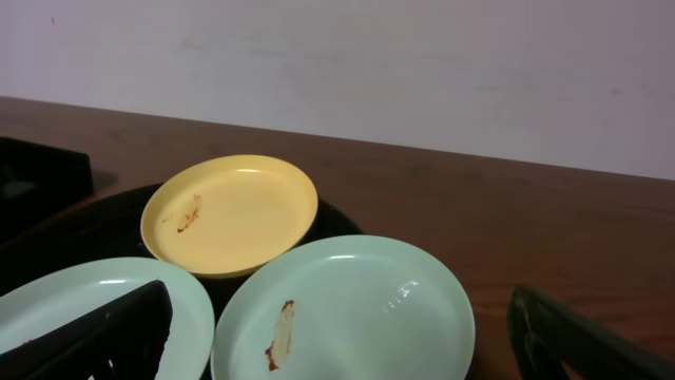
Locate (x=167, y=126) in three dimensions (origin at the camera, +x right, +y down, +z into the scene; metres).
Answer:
(-0.310, -0.116, 0.632)

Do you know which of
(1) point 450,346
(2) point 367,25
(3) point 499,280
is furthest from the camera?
(2) point 367,25

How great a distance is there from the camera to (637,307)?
31.2cm

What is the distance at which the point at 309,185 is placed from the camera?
1.266 ft

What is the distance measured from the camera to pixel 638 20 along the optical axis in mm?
453

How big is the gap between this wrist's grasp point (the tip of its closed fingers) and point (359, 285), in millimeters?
204

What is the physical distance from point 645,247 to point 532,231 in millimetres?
125

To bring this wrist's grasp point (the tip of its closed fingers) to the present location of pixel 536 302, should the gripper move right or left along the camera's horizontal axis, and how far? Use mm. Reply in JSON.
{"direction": "right", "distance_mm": 50}

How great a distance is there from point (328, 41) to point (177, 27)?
0.26 m

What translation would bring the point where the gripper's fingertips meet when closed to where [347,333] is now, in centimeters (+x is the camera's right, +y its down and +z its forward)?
(1.0, 7.5, 16.4)

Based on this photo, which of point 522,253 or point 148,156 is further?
point 148,156

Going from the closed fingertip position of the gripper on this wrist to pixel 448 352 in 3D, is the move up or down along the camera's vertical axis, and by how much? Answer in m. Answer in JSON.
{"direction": "down", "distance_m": 0.074}

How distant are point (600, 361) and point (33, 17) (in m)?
0.88

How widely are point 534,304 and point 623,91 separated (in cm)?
58.0

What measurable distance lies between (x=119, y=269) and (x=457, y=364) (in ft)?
0.94

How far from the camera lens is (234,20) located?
0.54 m

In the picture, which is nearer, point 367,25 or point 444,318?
point 444,318

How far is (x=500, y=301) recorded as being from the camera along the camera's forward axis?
0.31 m

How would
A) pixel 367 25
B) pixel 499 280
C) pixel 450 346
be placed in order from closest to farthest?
pixel 450 346 < pixel 499 280 < pixel 367 25

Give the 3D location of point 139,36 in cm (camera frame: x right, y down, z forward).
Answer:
(-33.7, -26.3, 58.6)

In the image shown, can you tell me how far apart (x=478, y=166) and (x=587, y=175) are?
6.77 inches

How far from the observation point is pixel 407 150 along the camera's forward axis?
59.0cm

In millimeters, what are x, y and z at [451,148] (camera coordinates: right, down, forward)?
(200, -69, 583)

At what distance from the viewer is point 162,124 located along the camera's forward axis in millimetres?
641

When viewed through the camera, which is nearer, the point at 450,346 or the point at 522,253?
the point at 450,346

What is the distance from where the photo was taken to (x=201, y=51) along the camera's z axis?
57.6cm

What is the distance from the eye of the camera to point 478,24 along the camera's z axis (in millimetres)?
485
